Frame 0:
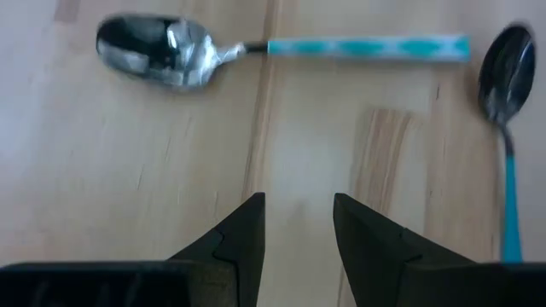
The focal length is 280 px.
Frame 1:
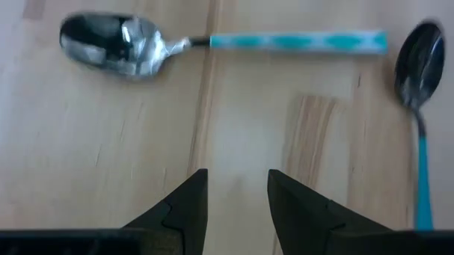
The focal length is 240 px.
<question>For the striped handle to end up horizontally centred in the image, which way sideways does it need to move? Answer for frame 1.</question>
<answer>left</answer>
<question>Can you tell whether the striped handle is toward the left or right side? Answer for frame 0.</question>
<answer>right</answer>
